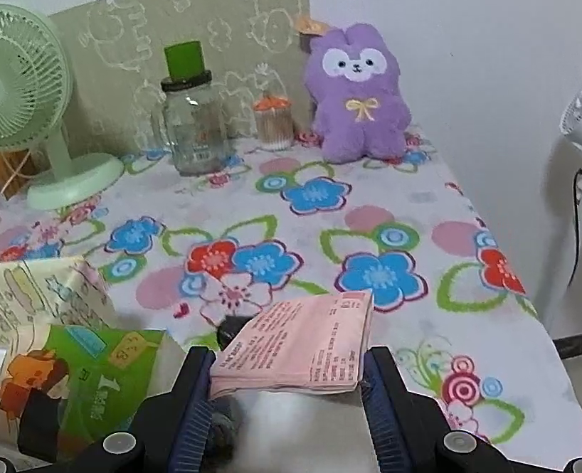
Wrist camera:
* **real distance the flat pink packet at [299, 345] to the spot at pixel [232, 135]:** 662 millimetres
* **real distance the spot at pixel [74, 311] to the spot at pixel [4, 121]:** 393 millimetres
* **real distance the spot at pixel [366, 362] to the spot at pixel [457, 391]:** 197 millimetres
